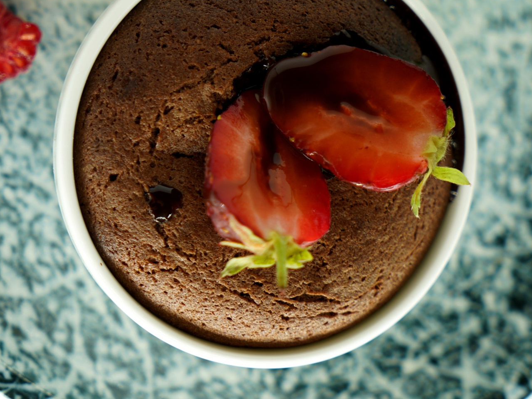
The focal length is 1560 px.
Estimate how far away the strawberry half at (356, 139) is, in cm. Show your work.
Endpoints: (265, 81), (469, 184)
Actual size ≈ 4.7 cm
Size in pixels = √((469 - 265)² + (184 - 81)²) = 229 px
Depth = focal length · actual size / size in pixels = 1560 · 4.7 / 229 = 32.0 cm
